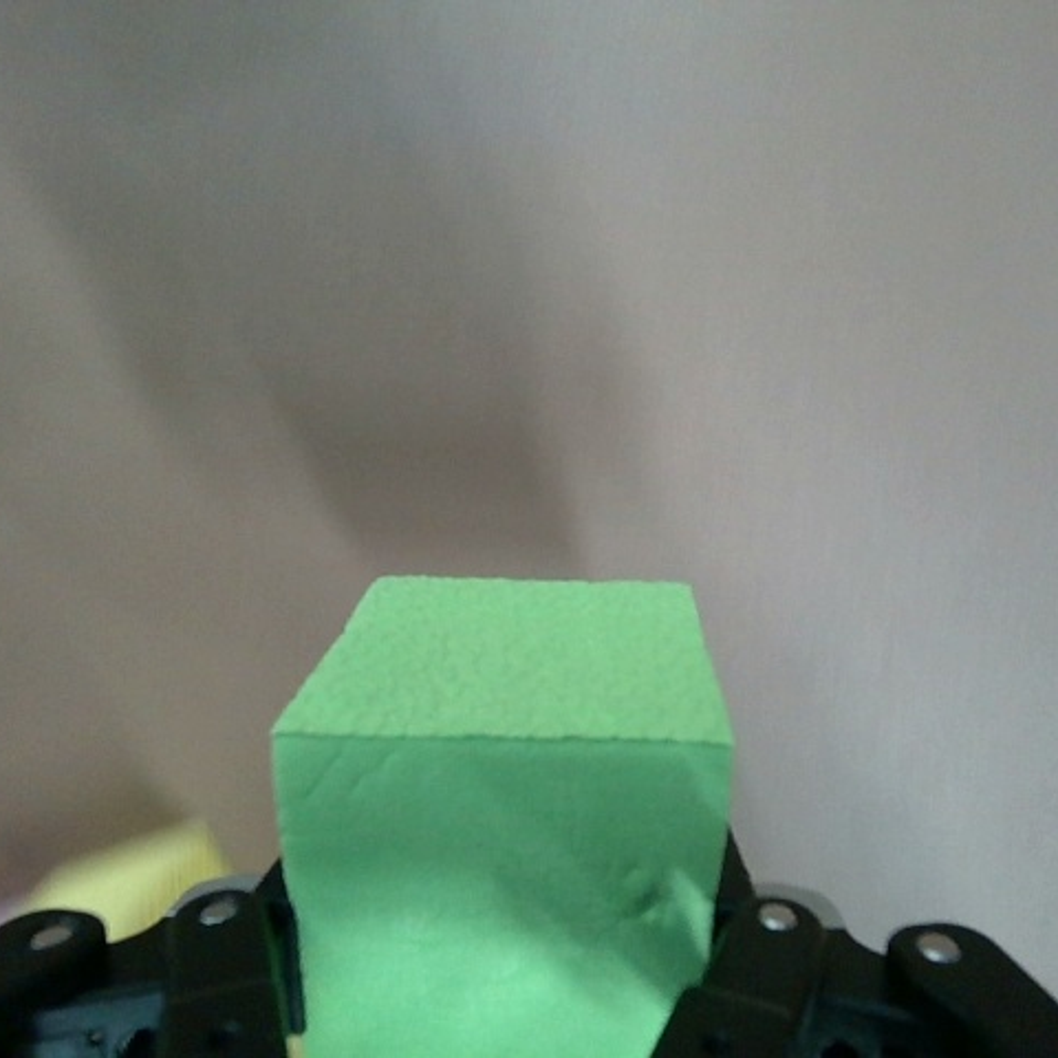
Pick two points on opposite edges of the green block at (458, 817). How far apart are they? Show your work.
True span ≈ 5.9 cm
Edges: (278, 817), (726, 817)
Span in the image = 726 - 278 = 448 px
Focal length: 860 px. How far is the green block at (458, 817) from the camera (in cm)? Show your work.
Depth = focal length * true span / span in the image = 860 * 5.9 / 448 = 11.3 cm
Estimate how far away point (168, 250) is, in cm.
24.6
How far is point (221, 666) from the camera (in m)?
0.278
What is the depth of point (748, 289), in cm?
23.7
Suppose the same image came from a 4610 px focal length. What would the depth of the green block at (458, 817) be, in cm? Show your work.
Depth = focal length * true span / span in the image = 4610 * 5.9 / 448 = 60.7 cm
